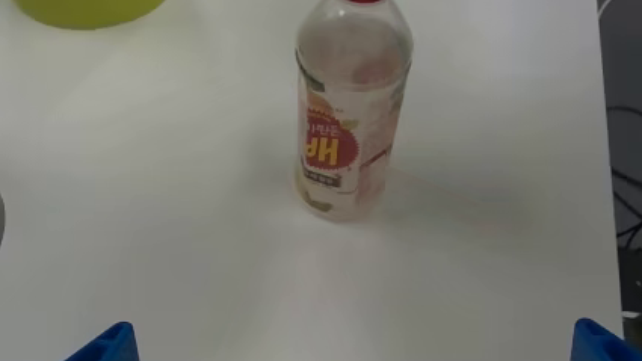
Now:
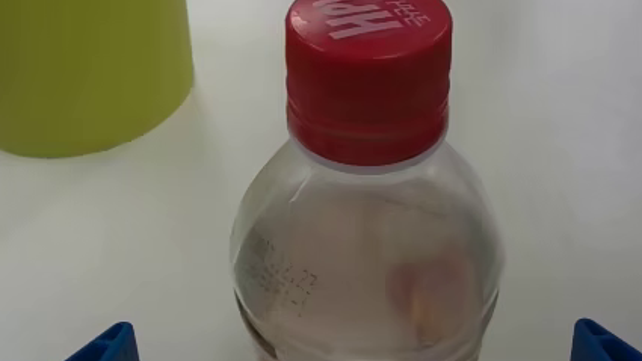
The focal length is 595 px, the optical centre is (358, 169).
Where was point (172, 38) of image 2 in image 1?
out of view
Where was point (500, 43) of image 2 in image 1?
out of view
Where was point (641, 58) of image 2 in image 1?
out of view
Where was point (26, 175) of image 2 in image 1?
[76, 43]
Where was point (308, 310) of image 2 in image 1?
[339, 64]
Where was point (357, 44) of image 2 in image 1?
out of view
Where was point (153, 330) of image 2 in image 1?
[201, 131]
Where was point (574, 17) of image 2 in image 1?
out of view
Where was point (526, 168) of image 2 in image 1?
[422, 24]
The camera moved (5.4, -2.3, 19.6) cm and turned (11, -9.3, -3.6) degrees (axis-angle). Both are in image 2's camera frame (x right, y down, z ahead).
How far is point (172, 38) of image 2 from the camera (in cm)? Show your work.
Match in image 1: out of view, so can't triangulate
Depth ~ 39.4 cm
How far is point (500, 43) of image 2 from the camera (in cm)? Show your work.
Match in image 1: out of view, so can't triangulate
Depth ~ 49.5 cm
